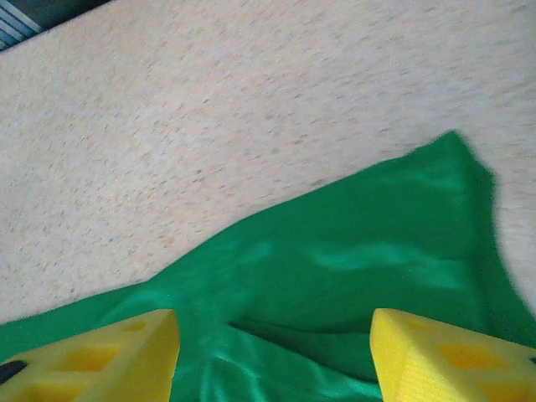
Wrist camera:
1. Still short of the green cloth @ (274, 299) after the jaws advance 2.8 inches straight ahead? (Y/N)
Y
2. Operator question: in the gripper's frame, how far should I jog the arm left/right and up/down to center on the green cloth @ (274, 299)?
0.1 inches right, then 3.1 inches down
